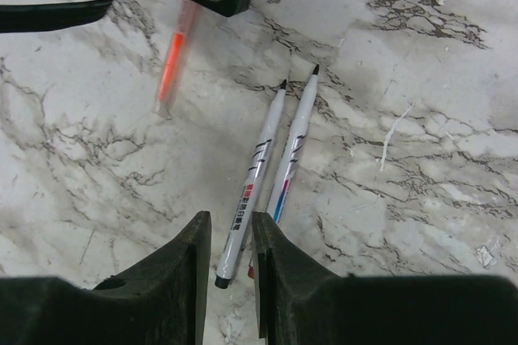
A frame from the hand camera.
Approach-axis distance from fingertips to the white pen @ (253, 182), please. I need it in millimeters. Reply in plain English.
The axial distance from the jaws to the white pen @ (253, 182) is 51 millimeters.
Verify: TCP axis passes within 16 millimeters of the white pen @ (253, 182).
No
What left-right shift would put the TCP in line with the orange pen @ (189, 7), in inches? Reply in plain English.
I need to move sideways to line up with the orange pen @ (189, 7), and the move is 1.2 inches left.
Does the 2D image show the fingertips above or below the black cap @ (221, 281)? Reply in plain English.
The fingertips appear above the black cap @ (221, 281) in the 2D image.
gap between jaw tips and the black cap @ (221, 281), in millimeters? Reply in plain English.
The black cap @ (221, 281) sits 77 millimeters from the gripper's fingertips.
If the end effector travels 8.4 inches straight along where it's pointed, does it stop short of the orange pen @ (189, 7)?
No
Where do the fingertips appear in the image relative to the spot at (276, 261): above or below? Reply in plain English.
The fingertips appear above the spot at (276, 261) in the image.
